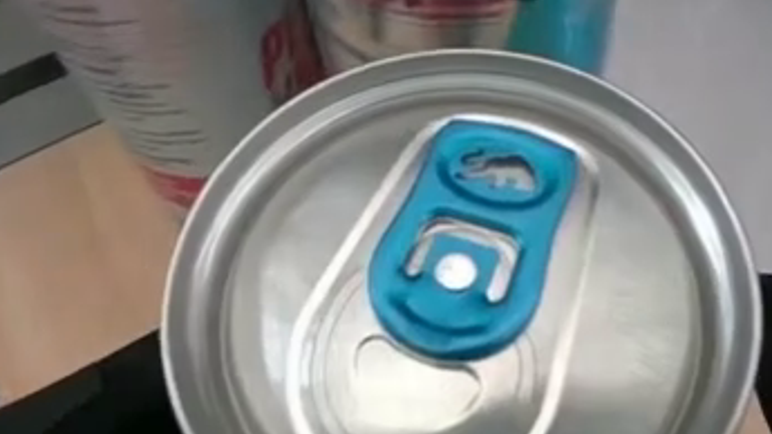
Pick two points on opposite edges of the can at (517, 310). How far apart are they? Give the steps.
Physical size ≈ 6.5 cm
Edge pixels: (166, 310), (759, 310)
Size in the image = 759 − 166 = 593 px
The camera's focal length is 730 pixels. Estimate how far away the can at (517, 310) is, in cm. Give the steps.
Distance from the camera = focal length × physical size ÷ size in the image = 730 × 6.5 ÷ 593 = 8.0 cm
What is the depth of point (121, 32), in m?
0.136
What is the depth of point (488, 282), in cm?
8.1
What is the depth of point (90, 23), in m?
0.134
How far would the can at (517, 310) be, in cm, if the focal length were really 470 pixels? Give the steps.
Distance from the camera = focal length × physical size ÷ size in the image = 470 × 6.5 ÷ 593 = 5.2 cm
